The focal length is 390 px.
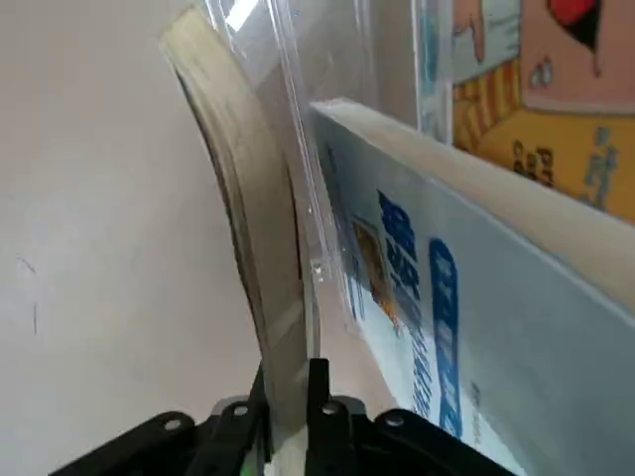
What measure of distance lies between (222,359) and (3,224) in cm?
26.3

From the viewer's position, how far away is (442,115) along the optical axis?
0.144m

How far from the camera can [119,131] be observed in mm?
321

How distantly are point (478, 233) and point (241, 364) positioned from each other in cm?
43.0

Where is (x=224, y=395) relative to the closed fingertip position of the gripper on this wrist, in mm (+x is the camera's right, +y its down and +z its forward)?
(-114, 148, 343)

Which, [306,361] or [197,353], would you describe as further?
[197,353]

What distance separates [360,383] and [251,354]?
14.8 cm

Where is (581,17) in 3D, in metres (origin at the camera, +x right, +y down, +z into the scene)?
(0.054, -0.046, 0.079)

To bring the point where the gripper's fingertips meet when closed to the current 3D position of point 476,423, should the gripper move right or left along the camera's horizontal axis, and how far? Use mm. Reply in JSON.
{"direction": "right", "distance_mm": 61}

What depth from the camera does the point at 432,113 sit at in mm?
151

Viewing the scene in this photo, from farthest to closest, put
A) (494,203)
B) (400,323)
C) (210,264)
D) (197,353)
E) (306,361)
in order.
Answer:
(197,353), (210,264), (400,323), (306,361), (494,203)

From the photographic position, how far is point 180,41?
0.348 feet

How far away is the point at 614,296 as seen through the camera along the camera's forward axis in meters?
0.060

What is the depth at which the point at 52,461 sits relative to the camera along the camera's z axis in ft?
1.830

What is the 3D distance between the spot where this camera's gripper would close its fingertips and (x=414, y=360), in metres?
0.056

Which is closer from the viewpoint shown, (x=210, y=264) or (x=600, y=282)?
(x=600, y=282)

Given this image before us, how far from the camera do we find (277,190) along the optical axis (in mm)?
117

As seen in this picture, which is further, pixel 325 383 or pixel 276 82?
pixel 276 82

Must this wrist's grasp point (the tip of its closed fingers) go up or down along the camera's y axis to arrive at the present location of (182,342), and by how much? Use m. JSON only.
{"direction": "down", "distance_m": 0.066}

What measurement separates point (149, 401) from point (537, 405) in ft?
1.717

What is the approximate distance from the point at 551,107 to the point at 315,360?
0.364 feet

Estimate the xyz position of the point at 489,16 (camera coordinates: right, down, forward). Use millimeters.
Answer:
(48, -62, 106)

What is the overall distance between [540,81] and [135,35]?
29.4cm

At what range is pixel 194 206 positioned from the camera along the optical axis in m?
0.359

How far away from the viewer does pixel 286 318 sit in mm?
124

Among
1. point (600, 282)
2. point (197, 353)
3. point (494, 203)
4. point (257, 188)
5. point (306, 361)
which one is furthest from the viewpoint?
point (197, 353)

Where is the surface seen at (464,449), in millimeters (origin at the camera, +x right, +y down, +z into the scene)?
(34, 49, 89)
